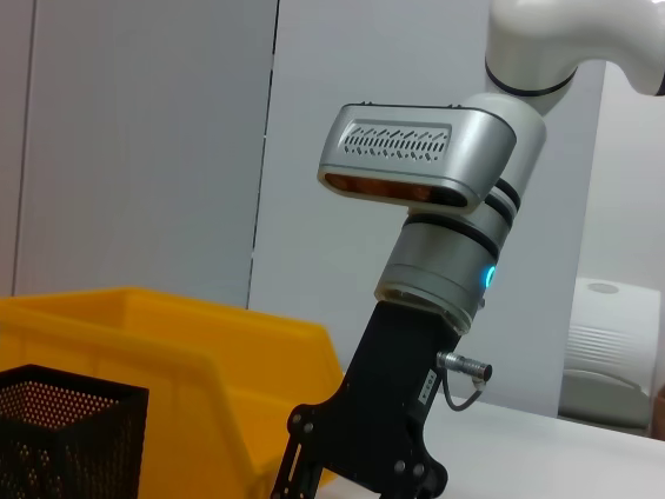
1. What's the spatial distance between the spot at pixel column 145, row 203 and the spot at pixel column 244, row 172? I need it in centimeters. Format: JSON
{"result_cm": 20.1}
2. Between the spot at pixel column 590, row 344 and the spot at pixel column 145, row 203, which is at greater depth? Format: JSON
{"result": "spot at pixel column 590, row 344"}
3. Assess if the spot at pixel column 530, row 277 is at a larger distance from the camera than the spot at pixel column 623, row 220. Format: JSON
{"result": false}
4. How far is the spot at pixel column 304, row 221 to the spot at pixel column 582, row 404? I need it in centimeters. Format: JSON
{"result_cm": 181.8}
